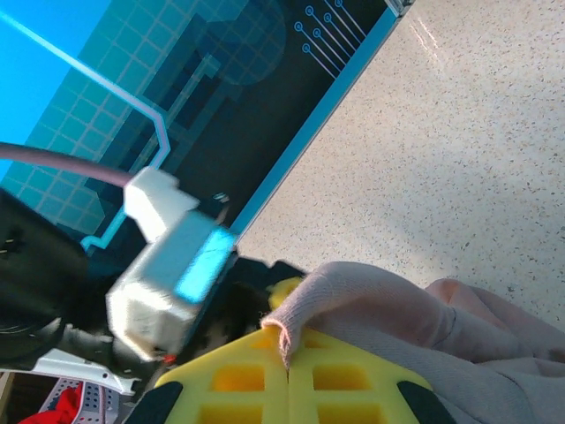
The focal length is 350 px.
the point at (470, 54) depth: 0.496 metres
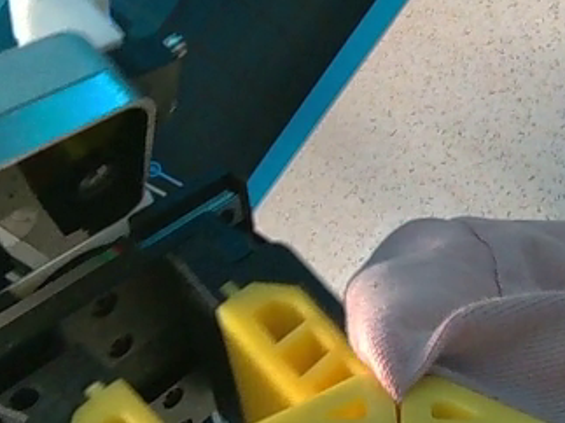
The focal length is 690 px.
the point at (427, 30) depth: 0.612 metres
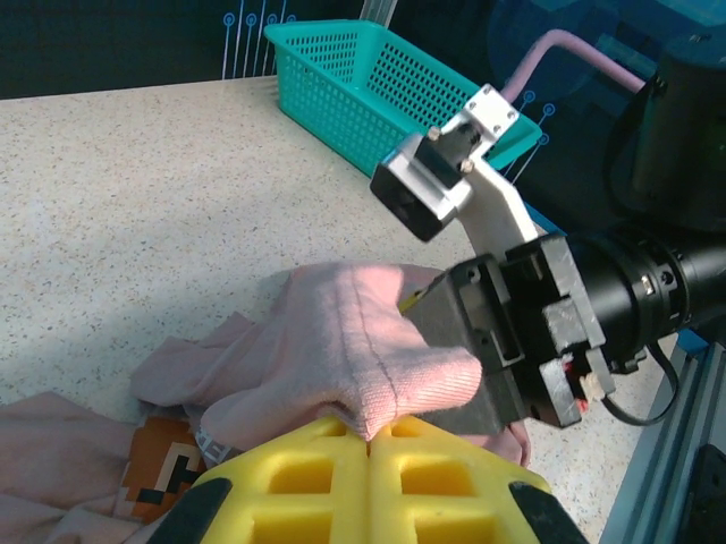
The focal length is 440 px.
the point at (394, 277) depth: 0.135 metres
